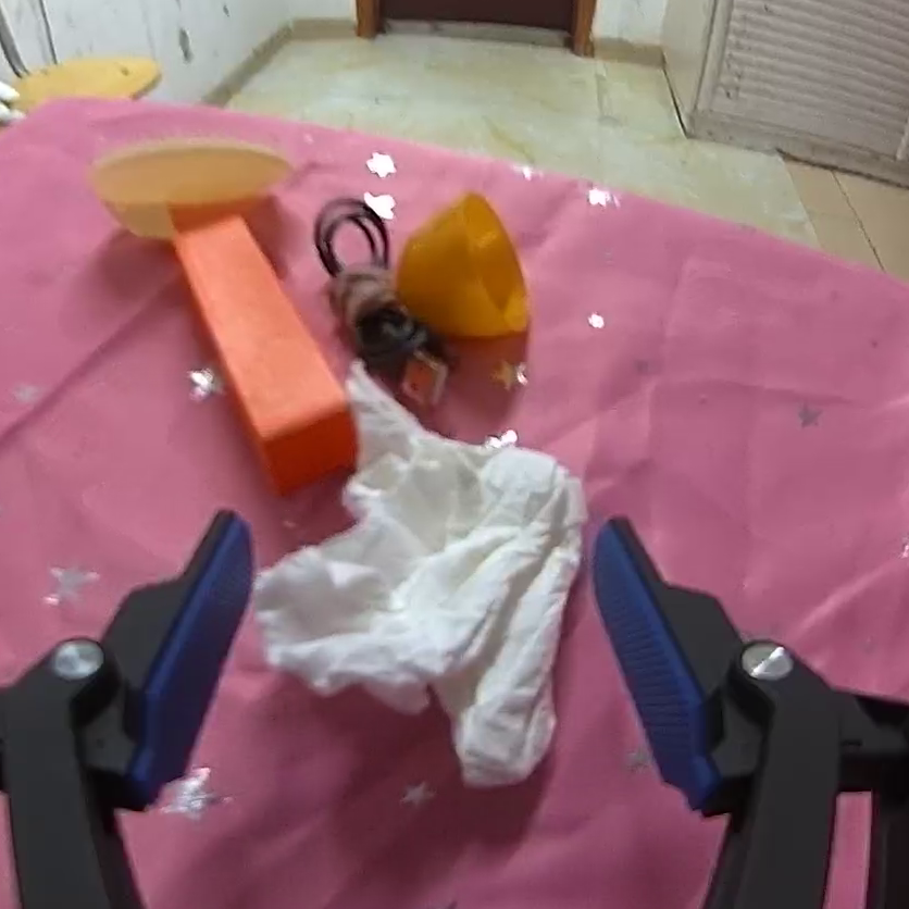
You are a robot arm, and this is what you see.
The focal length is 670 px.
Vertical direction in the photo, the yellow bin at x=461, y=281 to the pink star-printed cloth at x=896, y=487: down.
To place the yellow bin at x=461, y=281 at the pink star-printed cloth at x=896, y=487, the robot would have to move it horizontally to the right in the image.
